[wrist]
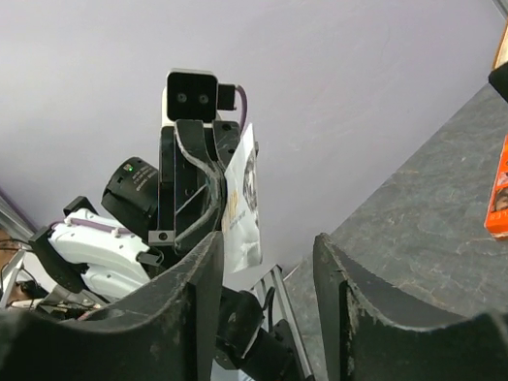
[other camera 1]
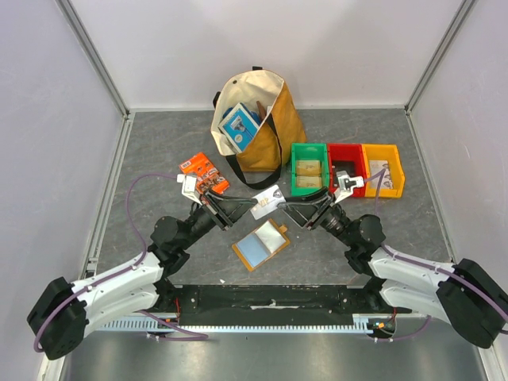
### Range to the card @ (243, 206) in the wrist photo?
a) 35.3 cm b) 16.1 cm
b

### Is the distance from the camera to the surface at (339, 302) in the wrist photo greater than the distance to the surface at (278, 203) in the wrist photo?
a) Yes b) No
b

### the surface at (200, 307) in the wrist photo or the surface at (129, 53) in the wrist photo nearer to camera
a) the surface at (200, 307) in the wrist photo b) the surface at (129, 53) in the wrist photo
a

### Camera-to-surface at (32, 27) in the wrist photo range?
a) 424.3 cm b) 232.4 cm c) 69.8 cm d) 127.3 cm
c

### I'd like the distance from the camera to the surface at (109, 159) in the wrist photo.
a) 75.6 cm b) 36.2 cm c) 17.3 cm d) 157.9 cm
a

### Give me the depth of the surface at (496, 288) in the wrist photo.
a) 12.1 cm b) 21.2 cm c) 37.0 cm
c

